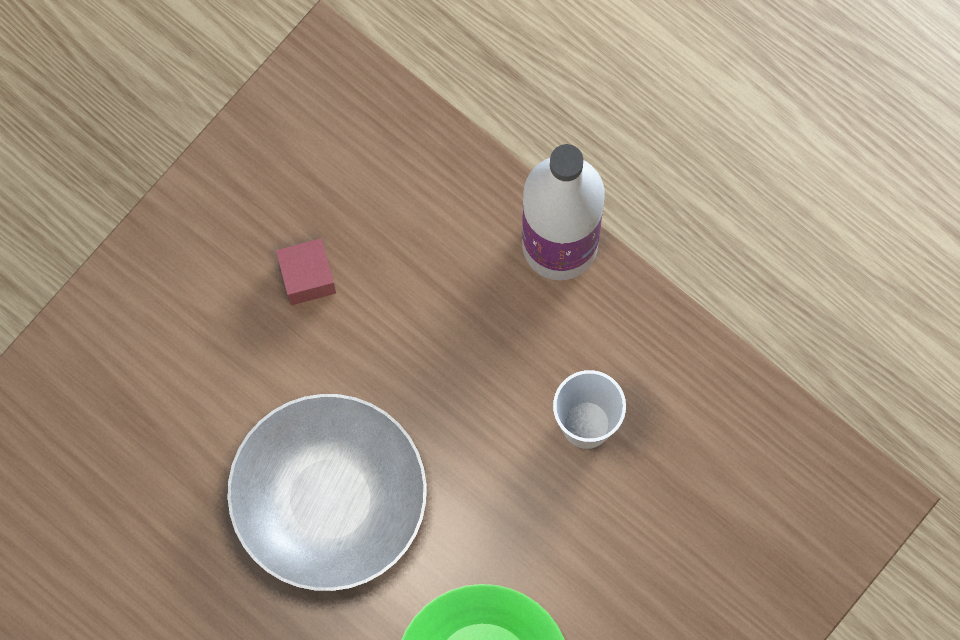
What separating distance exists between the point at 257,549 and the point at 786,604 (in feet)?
1.69

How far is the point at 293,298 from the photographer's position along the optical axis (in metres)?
2.69

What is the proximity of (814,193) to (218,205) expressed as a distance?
1.01 m

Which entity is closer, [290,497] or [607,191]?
[290,497]

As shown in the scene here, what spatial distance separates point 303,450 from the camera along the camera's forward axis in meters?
2.68

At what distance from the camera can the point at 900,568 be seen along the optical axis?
3373 millimetres

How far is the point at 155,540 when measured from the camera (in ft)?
8.74

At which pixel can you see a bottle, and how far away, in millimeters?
[562,214], 2514 millimeters

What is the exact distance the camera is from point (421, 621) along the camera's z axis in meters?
2.63

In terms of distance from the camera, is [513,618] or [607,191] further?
[607,191]

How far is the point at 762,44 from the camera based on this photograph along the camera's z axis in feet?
11.56

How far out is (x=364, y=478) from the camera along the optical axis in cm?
267.3

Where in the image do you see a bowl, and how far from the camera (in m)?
[327,492], 2.670 m

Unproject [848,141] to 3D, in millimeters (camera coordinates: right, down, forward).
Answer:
(472, -229, 3494)

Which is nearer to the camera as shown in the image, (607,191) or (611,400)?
(611,400)

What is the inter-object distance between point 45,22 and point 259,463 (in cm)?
108.2

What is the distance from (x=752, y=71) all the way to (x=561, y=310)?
902 millimetres

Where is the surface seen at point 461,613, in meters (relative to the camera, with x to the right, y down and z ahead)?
(-0.018, 0.284, 2.637)

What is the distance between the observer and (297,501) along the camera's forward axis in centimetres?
266.9
